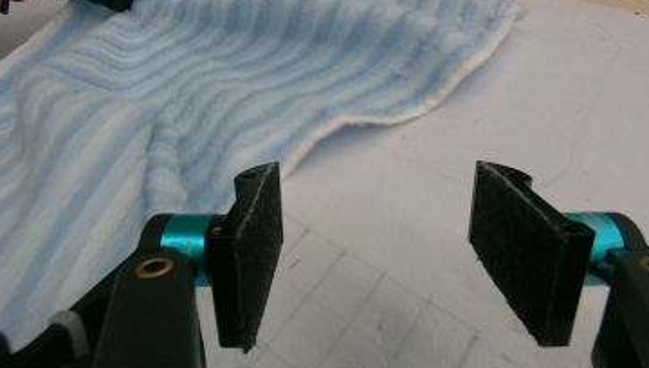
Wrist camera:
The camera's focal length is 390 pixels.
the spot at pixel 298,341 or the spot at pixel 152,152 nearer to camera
The spot at pixel 298,341.
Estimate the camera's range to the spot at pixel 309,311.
~15.0 cm.
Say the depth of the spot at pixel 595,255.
~7.2 cm.
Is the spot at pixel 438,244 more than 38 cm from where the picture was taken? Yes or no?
No.
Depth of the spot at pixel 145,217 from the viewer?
~18.1 cm.
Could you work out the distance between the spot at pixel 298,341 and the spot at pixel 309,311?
~1.2 cm.
